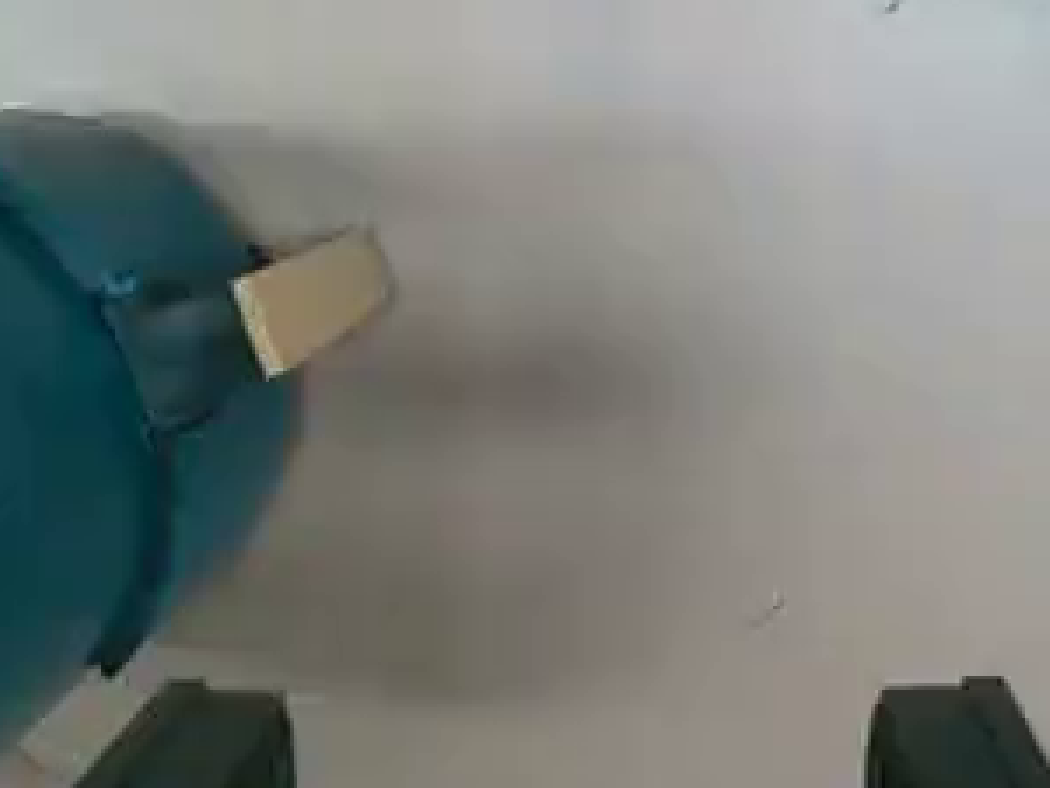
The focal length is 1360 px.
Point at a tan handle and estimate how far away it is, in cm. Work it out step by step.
Position in the image: (306, 302)
Endpoints: (296, 252), (336, 342)
Size in the image = sqrt((336 - 296)**2 + (342 - 252)**2) = 98 px
Real size ~ 3.8 cm
Depth = focal length * real size / size in the image = 1360 * 3.8 / 98 = 52.7 cm
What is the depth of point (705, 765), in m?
0.615
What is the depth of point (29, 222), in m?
0.452
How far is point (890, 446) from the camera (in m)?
0.586
